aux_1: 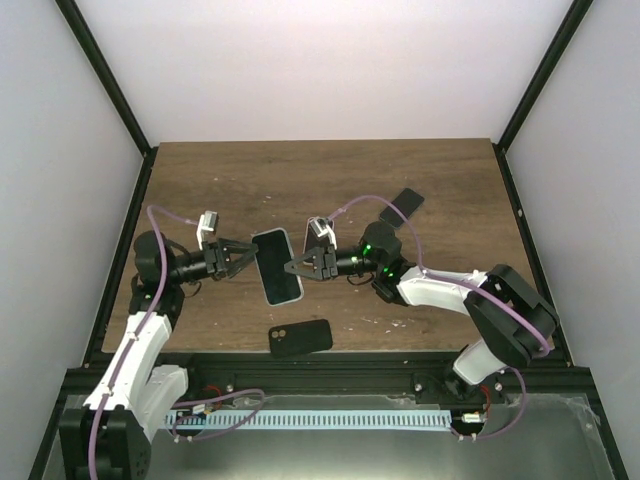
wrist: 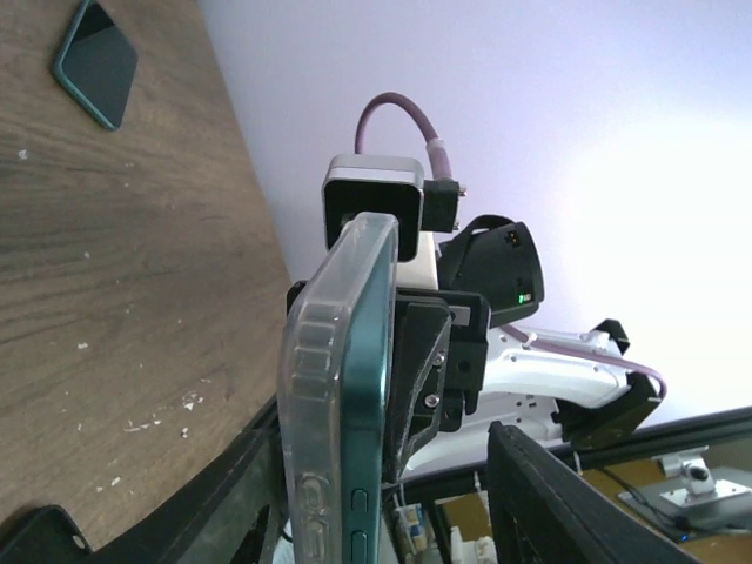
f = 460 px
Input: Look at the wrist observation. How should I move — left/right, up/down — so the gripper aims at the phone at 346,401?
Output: Needs 0.2 in left and 0.8 in up to point at the phone at 346,401.
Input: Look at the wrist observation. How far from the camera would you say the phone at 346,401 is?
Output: I'd estimate 3.1 in.
